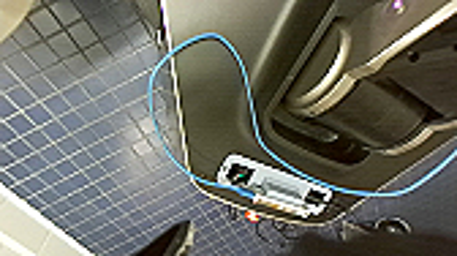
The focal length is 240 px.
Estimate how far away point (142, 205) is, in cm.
77.0
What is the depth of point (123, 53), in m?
0.563
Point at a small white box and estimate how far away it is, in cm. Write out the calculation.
Pixel: (276, 186)
Endpoints: (267, 202), (279, 171)
Size in the image = √((279 − 267)² + (202 − 171)²) = 33 px
Actual size ≈ 5.4 cm
Depth = focal length × actual size ÷ size in the image = 240 × 5.4 ÷ 33 = 39.3 cm
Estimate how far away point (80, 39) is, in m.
0.532
